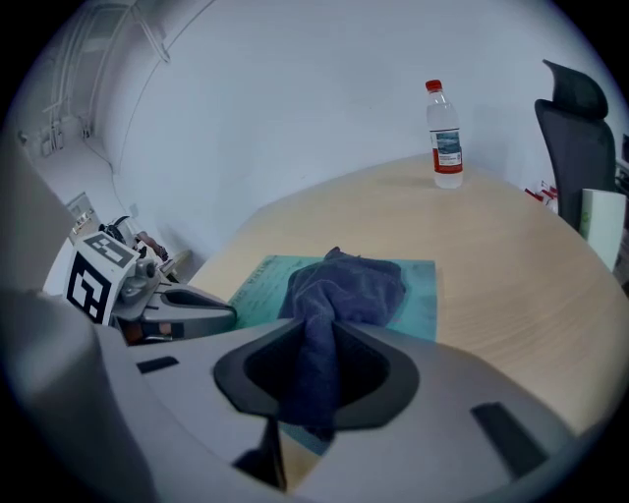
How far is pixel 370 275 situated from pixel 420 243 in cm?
13.0

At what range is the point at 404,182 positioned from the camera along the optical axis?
0.367 m

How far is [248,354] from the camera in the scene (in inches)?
2.24

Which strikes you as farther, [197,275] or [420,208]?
[197,275]

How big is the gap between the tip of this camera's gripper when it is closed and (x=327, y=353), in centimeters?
3.1

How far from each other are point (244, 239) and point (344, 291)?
0.517 meters

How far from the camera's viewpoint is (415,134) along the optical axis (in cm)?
49.6

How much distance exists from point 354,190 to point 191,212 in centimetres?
134.5

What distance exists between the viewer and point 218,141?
26.37 inches

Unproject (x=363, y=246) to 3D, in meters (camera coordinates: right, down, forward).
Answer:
(0.080, -0.002, 0.245)

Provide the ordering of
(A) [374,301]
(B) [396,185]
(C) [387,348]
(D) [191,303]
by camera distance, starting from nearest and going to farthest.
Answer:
(C) [387,348] < (A) [374,301] < (D) [191,303] < (B) [396,185]

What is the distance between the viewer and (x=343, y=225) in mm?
320

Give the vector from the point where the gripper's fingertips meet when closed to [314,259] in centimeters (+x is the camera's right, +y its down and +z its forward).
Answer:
(0.4, -3.5, 10.2)

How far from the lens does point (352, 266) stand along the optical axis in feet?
0.441

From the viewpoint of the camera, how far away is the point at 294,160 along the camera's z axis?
2.288 feet

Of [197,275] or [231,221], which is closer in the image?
[197,275]

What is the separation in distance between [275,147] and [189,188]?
2.648ft

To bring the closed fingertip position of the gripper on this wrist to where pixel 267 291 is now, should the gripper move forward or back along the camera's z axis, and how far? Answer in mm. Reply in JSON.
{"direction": "forward", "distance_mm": 90}

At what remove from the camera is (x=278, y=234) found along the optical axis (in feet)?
1.414

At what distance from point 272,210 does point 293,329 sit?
66.7 cm

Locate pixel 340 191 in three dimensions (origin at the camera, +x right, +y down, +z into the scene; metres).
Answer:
(0.087, -0.202, 0.507)

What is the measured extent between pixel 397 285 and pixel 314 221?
0.986ft

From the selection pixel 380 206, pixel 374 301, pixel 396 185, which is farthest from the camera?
pixel 396 185

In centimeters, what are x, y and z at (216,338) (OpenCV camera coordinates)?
(-5.3, 4.9, 6.4)

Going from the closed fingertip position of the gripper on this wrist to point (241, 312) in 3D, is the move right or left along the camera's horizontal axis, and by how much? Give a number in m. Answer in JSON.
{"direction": "left", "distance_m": 0.097}

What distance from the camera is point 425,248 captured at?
0.185 m

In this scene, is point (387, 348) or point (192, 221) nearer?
point (387, 348)
